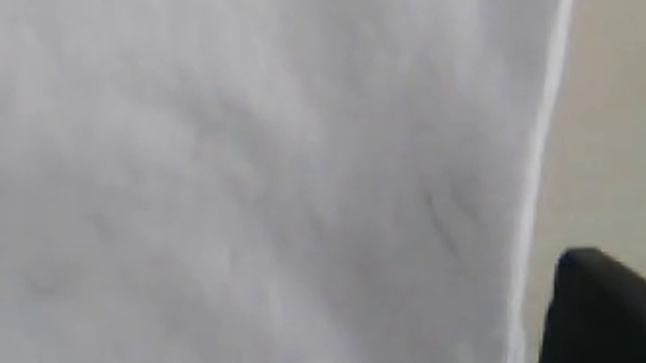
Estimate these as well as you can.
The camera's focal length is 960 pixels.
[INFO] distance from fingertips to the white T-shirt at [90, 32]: 5.1 cm
